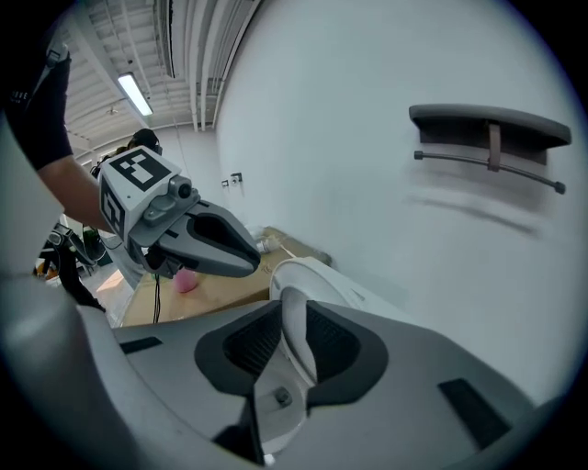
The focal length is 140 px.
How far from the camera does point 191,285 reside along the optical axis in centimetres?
43.7

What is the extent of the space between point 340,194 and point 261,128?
30.07 inches

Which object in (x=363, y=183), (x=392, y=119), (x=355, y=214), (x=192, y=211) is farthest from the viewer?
(x=355, y=214)

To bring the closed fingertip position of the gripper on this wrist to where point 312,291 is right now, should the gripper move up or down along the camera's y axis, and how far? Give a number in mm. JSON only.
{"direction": "down", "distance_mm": 43}

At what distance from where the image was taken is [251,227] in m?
0.834

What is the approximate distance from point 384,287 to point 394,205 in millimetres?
254

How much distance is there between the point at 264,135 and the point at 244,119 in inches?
19.96

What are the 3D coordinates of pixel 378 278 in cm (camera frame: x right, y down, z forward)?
(27.4, 14.3, 38.8)

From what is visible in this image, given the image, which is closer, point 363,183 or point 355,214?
point 363,183

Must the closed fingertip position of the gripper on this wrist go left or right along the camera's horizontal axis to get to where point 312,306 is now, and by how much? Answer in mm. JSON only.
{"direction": "right", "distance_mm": 22}

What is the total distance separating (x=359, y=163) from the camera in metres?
0.353

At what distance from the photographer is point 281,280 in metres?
0.318

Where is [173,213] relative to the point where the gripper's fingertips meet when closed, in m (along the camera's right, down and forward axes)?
(-0.125, -0.076, 0.019)

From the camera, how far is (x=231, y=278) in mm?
501

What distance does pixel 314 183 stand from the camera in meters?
0.533

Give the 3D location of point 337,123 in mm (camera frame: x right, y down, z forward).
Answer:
(146, -353, 363)

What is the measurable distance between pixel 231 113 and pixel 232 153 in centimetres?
54.5

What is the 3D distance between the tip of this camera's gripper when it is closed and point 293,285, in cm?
17.1

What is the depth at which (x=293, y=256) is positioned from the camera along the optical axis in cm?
61.2

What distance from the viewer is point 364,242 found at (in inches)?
16.13

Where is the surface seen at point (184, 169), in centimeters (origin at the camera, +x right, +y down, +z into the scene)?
(-260.1, -155.7, 267.9)

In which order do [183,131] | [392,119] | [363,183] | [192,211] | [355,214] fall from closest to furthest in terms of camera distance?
[192,211] < [392,119] < [363,183] < [355,214] < [183,131]

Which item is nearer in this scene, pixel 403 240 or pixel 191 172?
pixel 403 240

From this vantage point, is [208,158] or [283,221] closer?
[283,221]

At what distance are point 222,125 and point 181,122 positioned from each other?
1578mm

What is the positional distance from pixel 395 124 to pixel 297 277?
1.386 ft

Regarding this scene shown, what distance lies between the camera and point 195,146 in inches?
104.45
